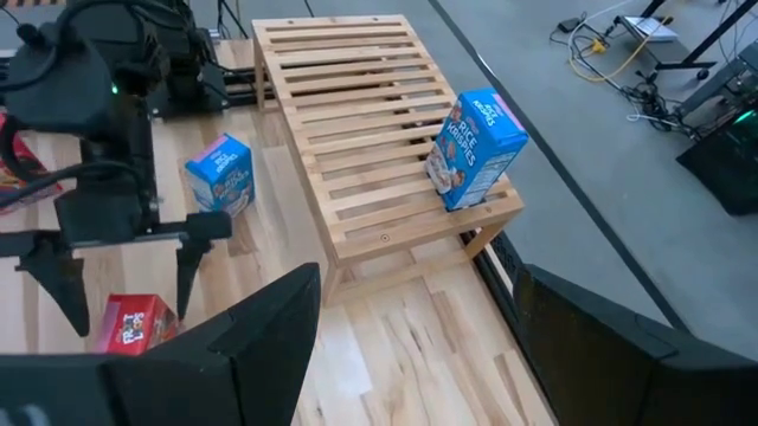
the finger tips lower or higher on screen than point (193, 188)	Lower.
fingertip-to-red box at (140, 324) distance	36.4cm.
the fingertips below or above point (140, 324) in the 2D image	Above.
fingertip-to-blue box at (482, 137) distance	30.0cm.
